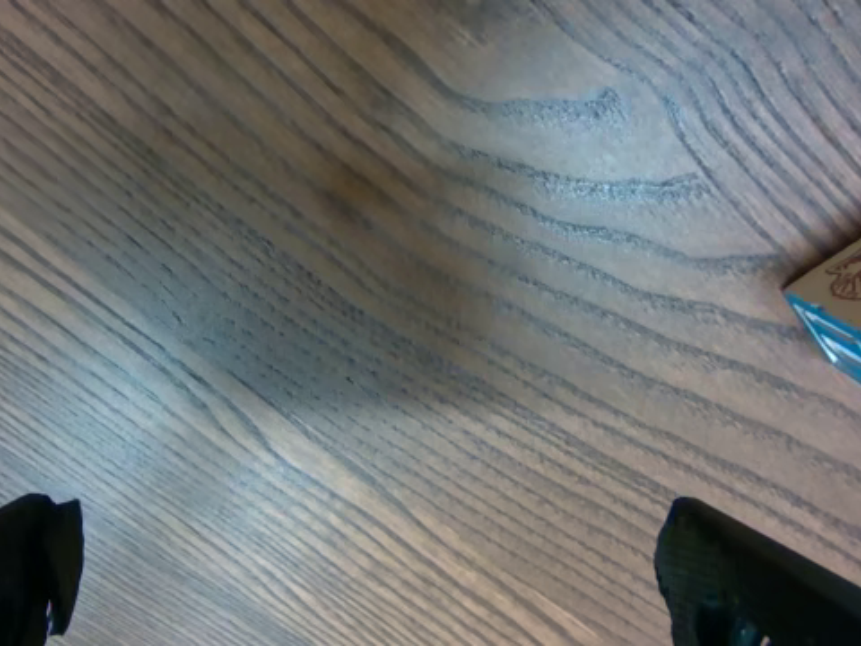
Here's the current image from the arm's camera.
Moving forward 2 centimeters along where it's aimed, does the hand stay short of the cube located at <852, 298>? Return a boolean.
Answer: True
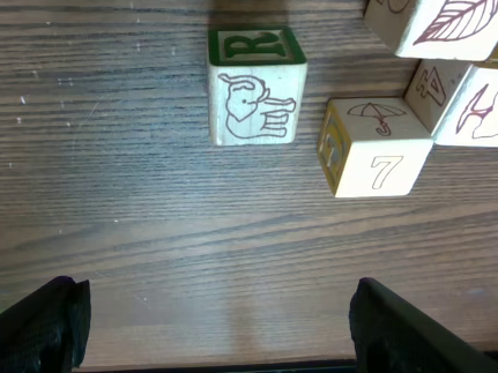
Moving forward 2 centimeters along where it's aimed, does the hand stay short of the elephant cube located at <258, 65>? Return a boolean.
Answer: True
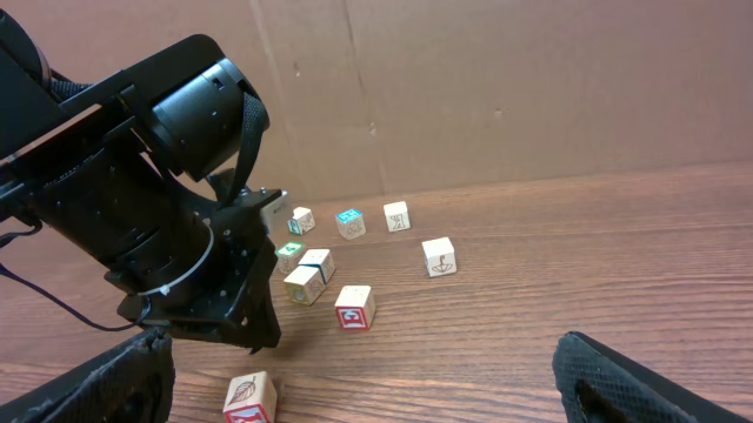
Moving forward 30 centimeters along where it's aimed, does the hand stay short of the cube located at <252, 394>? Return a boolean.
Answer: False
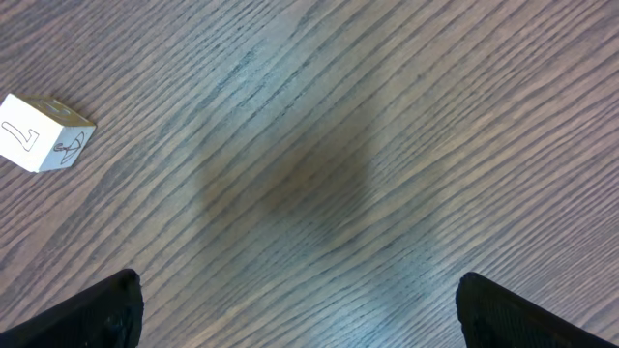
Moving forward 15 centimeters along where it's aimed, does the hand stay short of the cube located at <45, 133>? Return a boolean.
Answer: False
